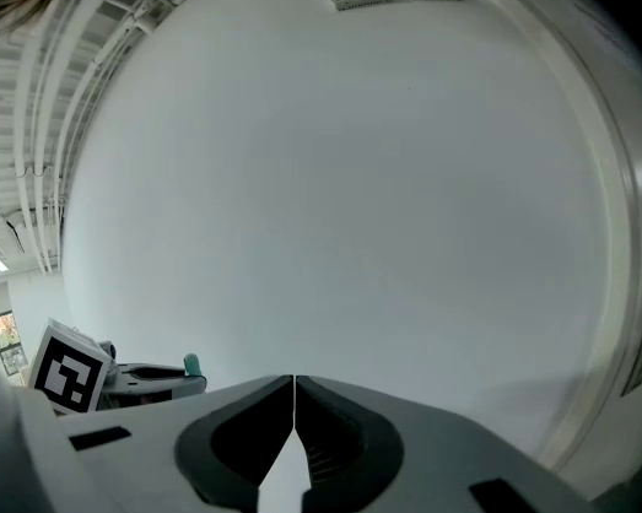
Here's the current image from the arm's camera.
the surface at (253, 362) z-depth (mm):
233
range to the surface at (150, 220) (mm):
287
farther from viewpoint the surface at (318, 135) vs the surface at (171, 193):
surface at (171, 193)
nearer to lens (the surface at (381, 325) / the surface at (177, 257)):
surface at (381, 325)
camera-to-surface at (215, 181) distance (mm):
230
